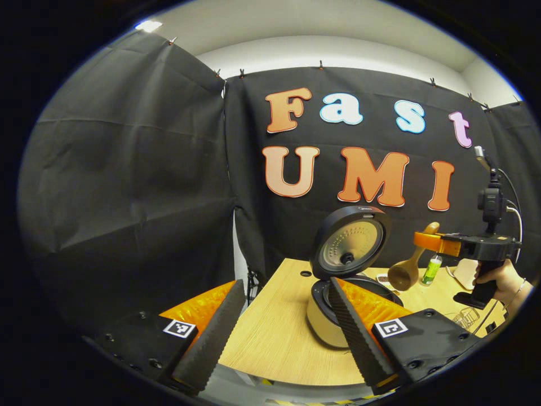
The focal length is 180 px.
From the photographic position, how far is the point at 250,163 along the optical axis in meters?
1.046

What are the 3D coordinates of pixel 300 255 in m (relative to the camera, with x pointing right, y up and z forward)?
(0.176, -0.354, 1.023)

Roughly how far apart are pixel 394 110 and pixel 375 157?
33.6 centimetres

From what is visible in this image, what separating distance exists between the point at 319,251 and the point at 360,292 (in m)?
0.284

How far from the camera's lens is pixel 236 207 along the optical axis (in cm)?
111.0

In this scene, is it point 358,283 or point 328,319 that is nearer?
point 328,319

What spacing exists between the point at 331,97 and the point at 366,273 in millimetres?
1032

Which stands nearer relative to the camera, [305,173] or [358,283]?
[358,283]

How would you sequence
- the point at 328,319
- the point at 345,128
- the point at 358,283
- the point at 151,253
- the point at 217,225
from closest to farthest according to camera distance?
the point at 328,319
the point at 358,283
the point at 151,253
the point at 345,128
the point at 217,225

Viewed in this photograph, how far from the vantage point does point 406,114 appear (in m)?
0.631

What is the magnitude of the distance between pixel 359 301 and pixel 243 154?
40.82 inches

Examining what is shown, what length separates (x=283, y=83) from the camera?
839 mm

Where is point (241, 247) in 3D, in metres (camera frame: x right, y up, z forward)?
(-0.195, -0.330, 1.149)

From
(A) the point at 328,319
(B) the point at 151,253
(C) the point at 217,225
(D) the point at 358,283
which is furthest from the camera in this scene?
(C) the point at 217,225

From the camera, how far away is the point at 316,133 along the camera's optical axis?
2.732ft

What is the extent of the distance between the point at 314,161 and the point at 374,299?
2.792ft

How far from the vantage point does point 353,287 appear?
0.117m

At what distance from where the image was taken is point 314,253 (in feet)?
1.262

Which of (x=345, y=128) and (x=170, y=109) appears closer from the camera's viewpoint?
(x=170, y=109)

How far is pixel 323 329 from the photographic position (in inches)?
13.23

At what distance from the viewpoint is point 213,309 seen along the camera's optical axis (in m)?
0.095

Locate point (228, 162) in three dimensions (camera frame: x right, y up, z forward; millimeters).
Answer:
(-257, 280, 1046)

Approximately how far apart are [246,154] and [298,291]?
86.8 cm
